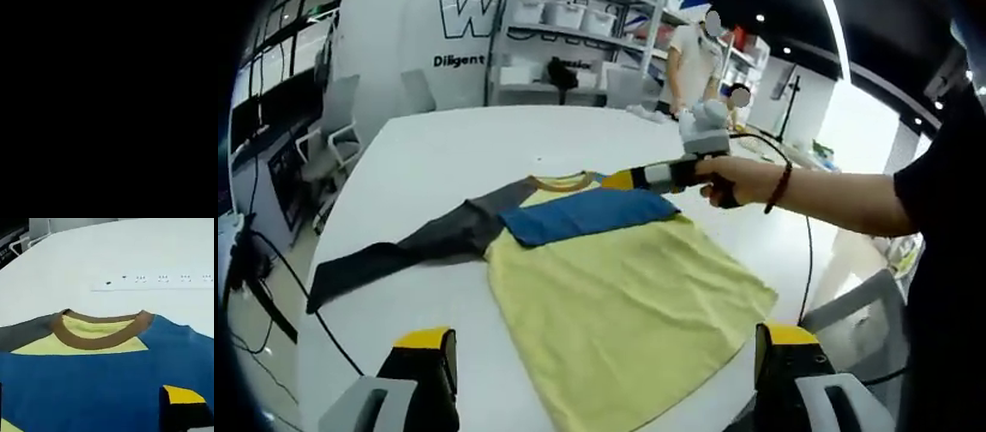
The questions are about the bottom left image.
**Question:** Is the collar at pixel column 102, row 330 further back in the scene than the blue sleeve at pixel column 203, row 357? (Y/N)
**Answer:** Y.

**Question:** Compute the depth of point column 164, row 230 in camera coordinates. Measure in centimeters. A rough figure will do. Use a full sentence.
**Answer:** The estimated depth of point column 164, row 230 from the camera is 53cm.

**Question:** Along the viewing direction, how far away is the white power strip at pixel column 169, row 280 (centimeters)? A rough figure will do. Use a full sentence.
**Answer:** The distance from the camera to the white power strip at pixel column 169, row 280 is 30cm.

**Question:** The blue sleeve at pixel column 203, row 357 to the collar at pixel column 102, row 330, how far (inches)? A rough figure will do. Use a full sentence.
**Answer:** distance from the blue sleeve at pixel column 203, row 357 to the collar at pixel column 102, row 330 is roughly 5in

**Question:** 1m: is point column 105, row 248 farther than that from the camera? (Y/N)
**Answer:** N.

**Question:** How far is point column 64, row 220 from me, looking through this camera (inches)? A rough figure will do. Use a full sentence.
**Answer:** The camera is separated from point column 64, row 220 by 82in.

